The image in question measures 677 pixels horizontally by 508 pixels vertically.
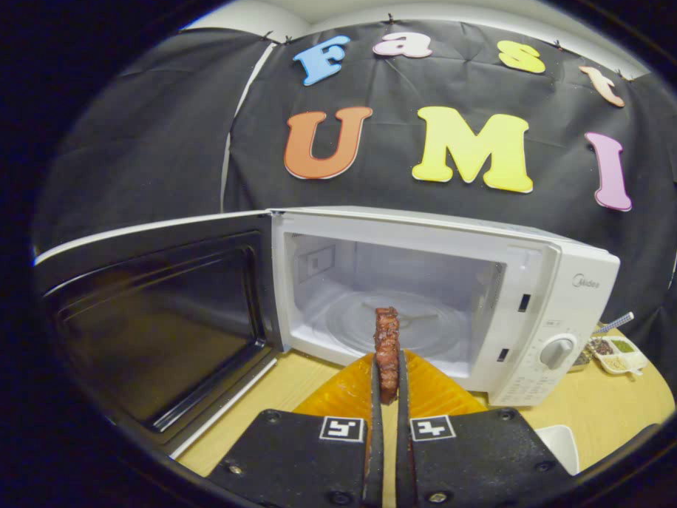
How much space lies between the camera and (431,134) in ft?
1.835

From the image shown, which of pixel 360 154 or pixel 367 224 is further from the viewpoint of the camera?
pixel 360 154

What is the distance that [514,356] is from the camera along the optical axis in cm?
18.7

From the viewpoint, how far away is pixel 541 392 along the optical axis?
15.4cm

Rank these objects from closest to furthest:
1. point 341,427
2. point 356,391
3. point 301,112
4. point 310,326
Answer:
point 341,427, point 356,391, point 310,326, point 301,112

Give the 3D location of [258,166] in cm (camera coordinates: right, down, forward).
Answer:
(-28.1, -33.0, 72.3)

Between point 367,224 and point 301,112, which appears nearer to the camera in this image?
point 367,224

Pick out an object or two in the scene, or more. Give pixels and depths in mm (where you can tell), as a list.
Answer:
- round glass turntable [399,325]
- white box-shaped microwave oven [421,285]: 512 mm

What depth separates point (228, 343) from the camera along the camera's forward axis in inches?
10.46

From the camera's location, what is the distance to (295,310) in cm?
36.9

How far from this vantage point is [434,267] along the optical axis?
49.0cm

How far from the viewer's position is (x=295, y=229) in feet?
0.985

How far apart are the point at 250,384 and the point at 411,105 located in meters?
0.840

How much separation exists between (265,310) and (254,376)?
11.4 centimetres

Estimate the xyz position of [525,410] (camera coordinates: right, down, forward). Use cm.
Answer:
(24.9, 25.6, 18.0)

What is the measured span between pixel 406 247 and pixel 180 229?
225 millimetres

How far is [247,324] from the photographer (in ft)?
0.981

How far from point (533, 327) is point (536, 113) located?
747 mm
